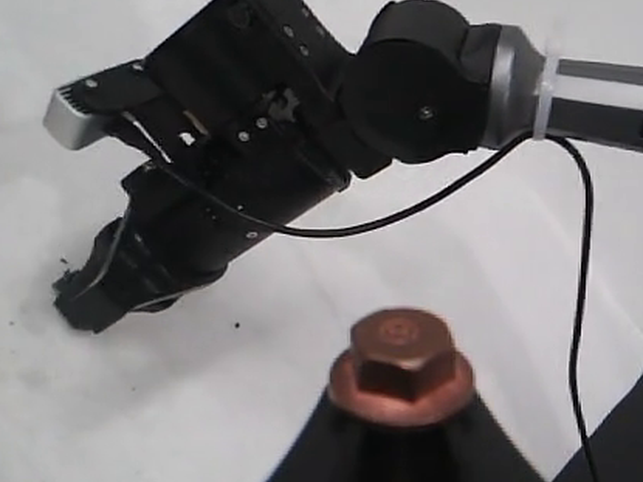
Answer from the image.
Distance of the rusty bolt @ (405, 377) from the lens, in m? Answer: 0.096 m
Across, is the rusty bolt @ (405, 377) bigger than 0.04 m? (yes/no) Answer: no
